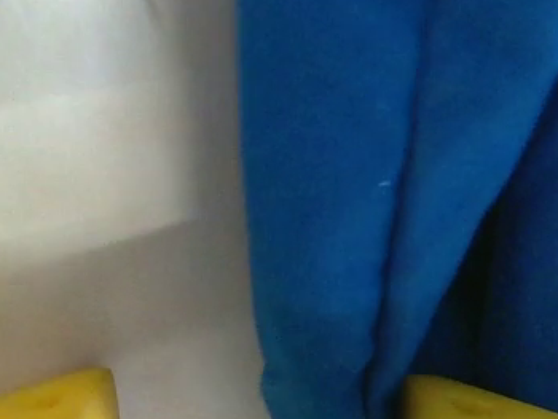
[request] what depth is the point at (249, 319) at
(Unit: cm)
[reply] 10.7
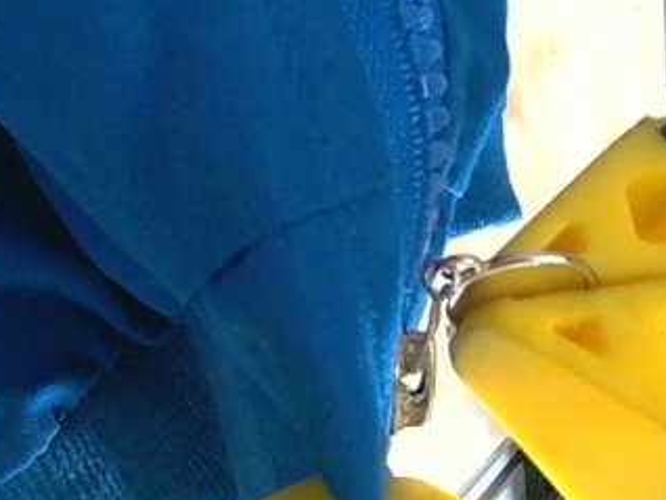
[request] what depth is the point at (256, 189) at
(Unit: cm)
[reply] 8.8
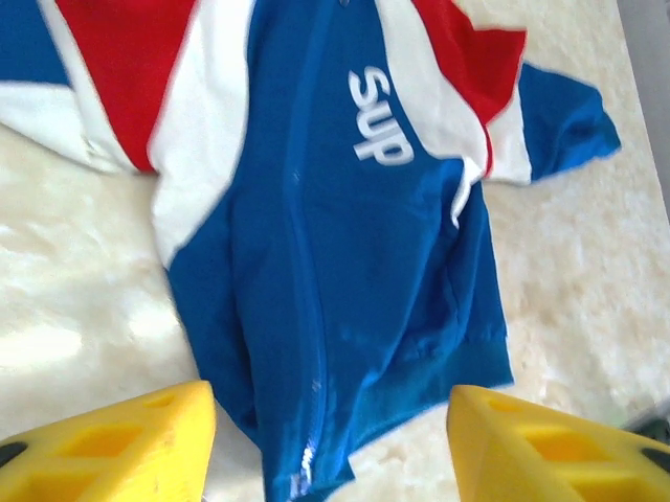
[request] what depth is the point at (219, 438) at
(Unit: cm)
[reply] 27.4
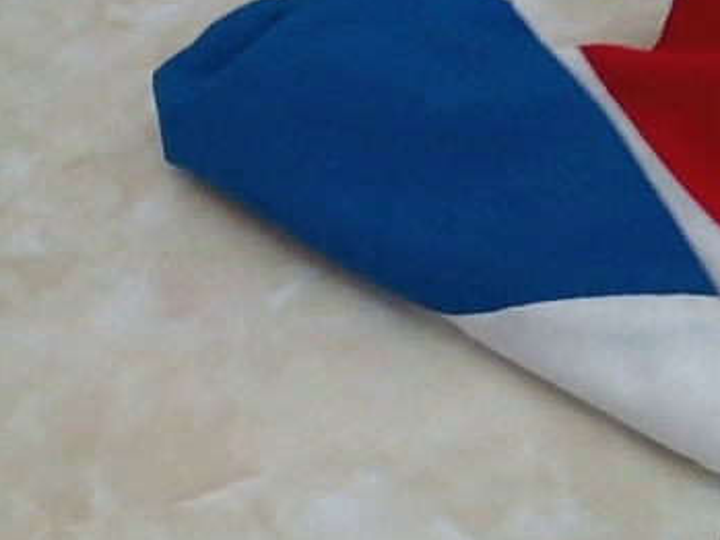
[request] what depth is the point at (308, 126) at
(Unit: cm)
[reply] 23.9
